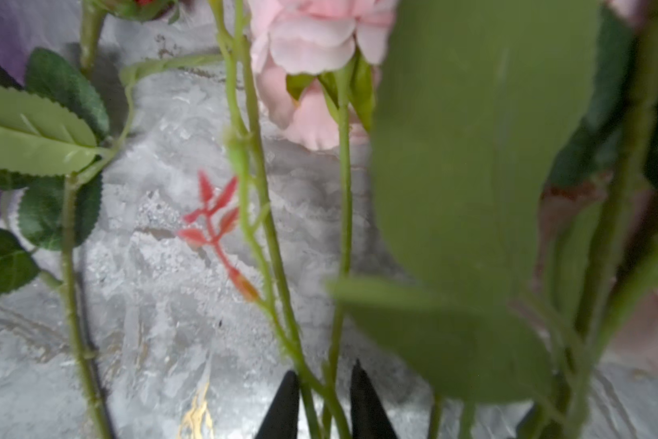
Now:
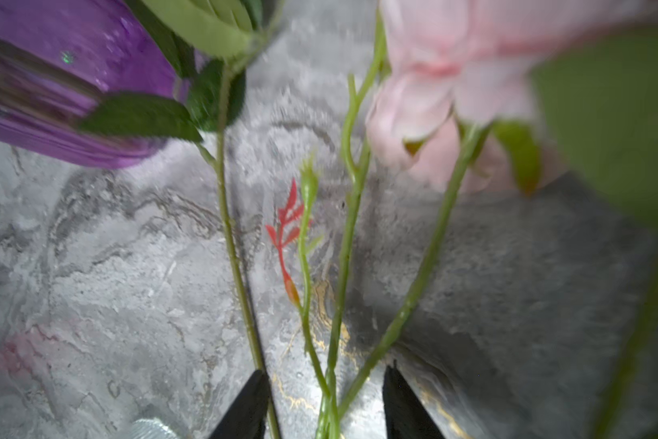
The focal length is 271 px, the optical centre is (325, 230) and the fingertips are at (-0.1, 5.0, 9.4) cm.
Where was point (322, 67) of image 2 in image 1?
[196, 177]
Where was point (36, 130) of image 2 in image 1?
out of view
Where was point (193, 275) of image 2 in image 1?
[19, 411]
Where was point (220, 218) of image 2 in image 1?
[63, 336]
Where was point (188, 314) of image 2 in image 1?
out of view
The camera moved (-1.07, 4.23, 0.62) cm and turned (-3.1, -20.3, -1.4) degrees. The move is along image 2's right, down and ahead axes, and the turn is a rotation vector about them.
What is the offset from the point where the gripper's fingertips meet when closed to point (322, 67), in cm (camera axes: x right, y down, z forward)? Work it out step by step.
In image 1: (196, 177)
Lens distortion: small
With the camera's turn undone = (196, 177) rotated by (3.1, 20.3, 1.4) degrees = (301, 165)
Shift in y = 165 - 67 = 98 px
Pixels from centre = 165 - 230 = -65 px
Depth = (focal length * move down - pixels from centre * move ahead) / shift = (271 * 4.23 - (-65) * 0.62) / 98 = (1146.33 - (-40.3)) / 98 = 1186.63 / 98 = 12.1 cm
Right of the camera ~ -0.1 cm
Down from the camera ~ -6.8 cm
From the fingertips = (right, down, depth) - fingertips = (-0.1, -6.8, 12.1) - (-0.1, 5.0, 9.4) = (0.0, -11.8, 2.7) cm
Between the fingers? no
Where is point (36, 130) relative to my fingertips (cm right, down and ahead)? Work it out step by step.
In image 1: out of view, so can't triangulate
Estimated depth ~ 13.2 cm
Right of the camera ~ -14.1 cm
Down from the camera ~ -4.6 cm
From the fingertips = (right, down, depth) - fingertips = (-14.1, -4.6, 13.2) - (-0.1, 5.0, 9.4) = (-14.0, -9.6, 3.8) cm
Between the fingers? no
